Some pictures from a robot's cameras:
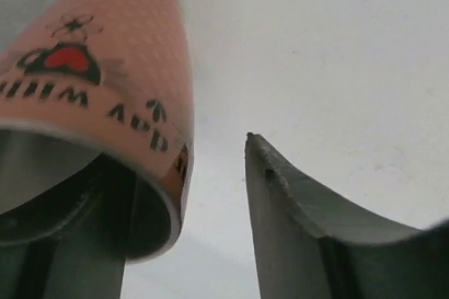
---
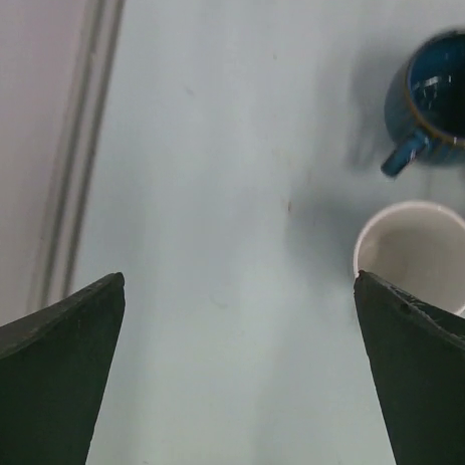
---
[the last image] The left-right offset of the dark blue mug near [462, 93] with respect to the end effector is 16 cm right.
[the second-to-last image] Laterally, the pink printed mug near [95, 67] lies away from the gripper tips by 2 cm left.
